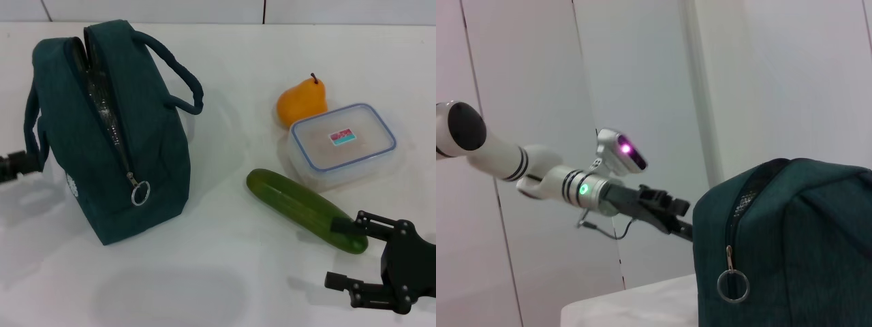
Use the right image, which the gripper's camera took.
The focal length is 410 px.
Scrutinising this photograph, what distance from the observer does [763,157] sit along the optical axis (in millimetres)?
1016

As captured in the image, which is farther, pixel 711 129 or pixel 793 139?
pixel 711 129

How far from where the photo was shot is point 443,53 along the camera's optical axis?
1.354 m

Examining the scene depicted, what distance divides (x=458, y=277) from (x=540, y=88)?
675mm

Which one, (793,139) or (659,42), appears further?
(659,42)

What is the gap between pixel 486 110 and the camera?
1354mm

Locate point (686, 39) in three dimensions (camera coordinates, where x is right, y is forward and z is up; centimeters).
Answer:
(8.7, 129.9, 39.4)

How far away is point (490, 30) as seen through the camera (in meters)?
1.331

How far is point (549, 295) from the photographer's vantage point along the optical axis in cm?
138.9

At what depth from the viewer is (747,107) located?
1043 mm

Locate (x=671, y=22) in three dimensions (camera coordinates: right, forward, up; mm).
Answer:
(40, 1286, 440)

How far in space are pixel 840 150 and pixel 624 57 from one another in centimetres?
76.6

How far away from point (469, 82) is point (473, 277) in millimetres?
638

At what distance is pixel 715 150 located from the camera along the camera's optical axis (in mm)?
1285

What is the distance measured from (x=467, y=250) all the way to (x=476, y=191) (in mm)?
194

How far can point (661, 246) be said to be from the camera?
137.5cm

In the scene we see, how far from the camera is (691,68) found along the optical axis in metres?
1.305

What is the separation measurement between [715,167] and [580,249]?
1.733 feet

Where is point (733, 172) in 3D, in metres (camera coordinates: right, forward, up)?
(0.215, 1.185, -0.023)

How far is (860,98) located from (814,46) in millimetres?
144

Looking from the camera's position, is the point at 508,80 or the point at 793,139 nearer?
the point at 793,139
